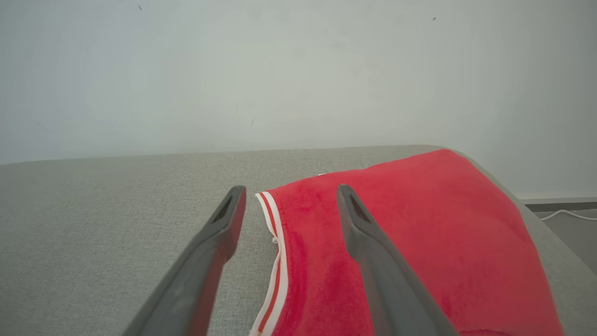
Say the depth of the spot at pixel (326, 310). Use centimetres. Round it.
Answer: 16
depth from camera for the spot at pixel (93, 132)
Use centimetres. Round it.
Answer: 57
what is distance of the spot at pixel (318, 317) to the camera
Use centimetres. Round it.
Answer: 16
